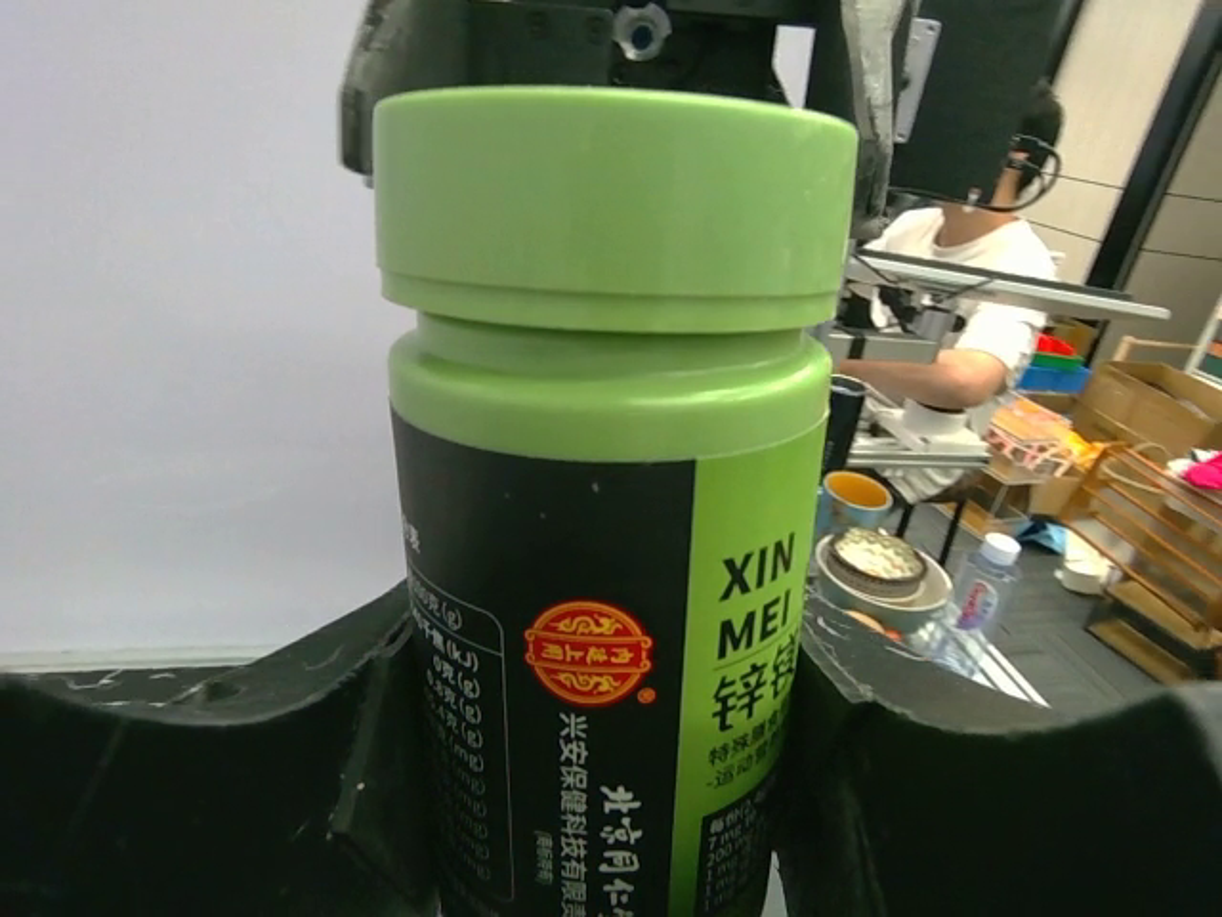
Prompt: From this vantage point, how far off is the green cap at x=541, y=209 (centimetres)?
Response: 6.0 centimetres.

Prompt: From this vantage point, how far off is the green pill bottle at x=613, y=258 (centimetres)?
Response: 6.1 centimetres.

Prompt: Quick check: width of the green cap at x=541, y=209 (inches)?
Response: 0.7 inches.

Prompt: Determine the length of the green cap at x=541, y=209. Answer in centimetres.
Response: 4.6 centimetres.

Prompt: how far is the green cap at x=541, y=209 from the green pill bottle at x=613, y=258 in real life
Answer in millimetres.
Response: 7 millimetres.

